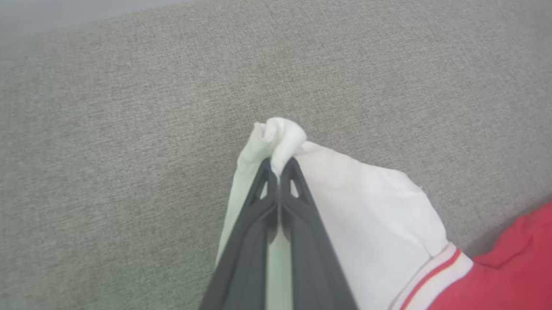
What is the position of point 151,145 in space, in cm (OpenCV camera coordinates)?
(-7.6, -0.6, 16.3)

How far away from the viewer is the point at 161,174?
0.158 m

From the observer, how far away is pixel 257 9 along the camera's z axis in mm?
208

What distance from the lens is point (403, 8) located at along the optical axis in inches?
8.79

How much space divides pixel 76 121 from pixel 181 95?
65 millimetres

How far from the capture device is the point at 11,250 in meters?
0.140

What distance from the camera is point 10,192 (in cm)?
14.8

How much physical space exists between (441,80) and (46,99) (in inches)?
11.23

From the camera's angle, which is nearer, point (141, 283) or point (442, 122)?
point (141, 283)

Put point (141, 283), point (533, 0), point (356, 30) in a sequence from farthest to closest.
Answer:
point (533, 0) → point (356, 30) → point (141, 283)

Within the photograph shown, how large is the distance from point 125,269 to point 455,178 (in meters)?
0.214

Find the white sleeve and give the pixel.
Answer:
[366,217]

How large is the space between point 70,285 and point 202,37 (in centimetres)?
17.5

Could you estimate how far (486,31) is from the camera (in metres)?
0.224

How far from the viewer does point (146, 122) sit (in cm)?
16.7

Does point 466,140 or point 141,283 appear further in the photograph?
point 466,140

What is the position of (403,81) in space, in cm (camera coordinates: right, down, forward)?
(10.0, -5.8, 19.4)

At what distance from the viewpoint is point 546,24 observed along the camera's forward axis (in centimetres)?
23.8
